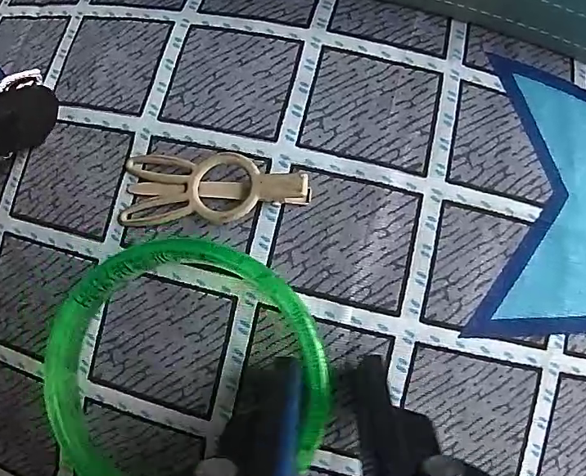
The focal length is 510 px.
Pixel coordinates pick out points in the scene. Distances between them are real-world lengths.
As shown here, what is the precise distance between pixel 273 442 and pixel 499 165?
9.8cm

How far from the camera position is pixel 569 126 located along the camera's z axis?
0.446 feet

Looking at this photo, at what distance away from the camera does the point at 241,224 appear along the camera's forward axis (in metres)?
0.138

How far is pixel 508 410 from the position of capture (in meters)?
0.122

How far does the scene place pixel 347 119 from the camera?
0.465ft

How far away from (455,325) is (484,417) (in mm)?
27

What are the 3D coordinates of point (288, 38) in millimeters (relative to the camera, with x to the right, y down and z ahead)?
(-2, -62, 147)

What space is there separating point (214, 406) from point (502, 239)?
3.59 inches

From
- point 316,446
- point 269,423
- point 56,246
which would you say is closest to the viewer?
point 269,423

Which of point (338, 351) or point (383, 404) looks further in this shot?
point (338, 351)

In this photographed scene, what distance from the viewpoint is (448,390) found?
0.412 feet

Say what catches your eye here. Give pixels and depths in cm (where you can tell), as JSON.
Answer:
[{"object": "beige hair clip", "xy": [214, 196], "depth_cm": 13.8}, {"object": "green bangle", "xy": [174, 351]}]

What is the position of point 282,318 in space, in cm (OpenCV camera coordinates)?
(-0.3, 2.1, 13.3)

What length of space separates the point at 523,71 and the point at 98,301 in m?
0.146

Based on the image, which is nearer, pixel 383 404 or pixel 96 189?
pixel 383 404

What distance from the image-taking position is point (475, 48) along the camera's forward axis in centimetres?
14.4

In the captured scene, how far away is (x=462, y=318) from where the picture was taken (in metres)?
0.128

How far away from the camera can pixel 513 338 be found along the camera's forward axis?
0.414 ft
